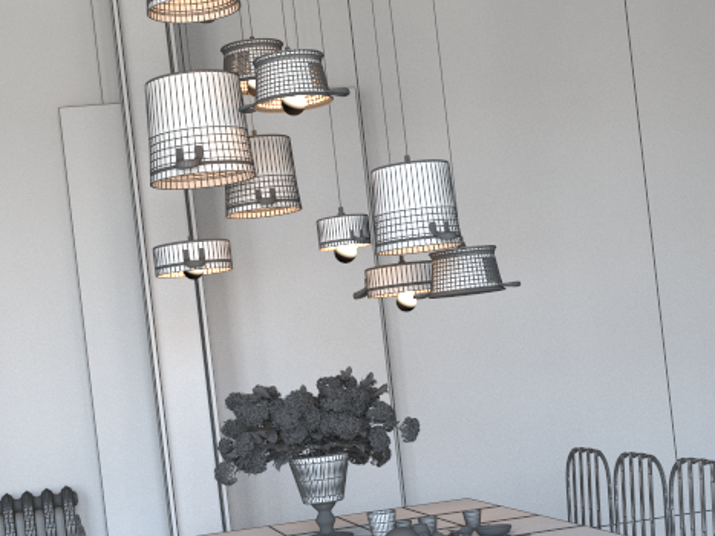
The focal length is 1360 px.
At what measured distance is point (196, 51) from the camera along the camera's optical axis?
25.4 feet

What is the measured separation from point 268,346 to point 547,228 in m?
1.86

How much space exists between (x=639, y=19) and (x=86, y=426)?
4.11 meters

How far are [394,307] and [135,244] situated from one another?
1.54 m

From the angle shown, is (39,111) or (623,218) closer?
(39,111)

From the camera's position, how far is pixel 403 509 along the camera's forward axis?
591 centimetres

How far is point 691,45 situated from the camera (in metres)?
8.47

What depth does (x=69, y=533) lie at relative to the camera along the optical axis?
276 inches

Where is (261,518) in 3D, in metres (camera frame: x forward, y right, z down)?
(7.42, -0.53, 1.38)

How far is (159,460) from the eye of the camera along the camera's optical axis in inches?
288

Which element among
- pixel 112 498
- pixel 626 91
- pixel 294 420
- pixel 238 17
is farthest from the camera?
pixel 626 91

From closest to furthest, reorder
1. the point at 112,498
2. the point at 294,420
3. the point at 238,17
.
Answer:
1. the point at 294,420
2. the point at 112,498
3. the point at 238,17

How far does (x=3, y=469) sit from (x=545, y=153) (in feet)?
11.9

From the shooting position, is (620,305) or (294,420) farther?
(620,305)

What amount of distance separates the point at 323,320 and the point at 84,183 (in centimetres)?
151

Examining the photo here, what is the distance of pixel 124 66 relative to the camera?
276 inches

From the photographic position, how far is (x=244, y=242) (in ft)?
24.7

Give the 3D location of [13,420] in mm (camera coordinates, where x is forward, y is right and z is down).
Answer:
(7323, -1877, 829)

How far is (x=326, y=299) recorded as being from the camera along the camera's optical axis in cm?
762

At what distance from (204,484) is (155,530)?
57 cm

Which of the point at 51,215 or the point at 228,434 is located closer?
the point at 228,434

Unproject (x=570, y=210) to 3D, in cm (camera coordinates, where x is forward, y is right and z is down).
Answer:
(819, 127, -34)

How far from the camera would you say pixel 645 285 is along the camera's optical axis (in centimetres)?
826
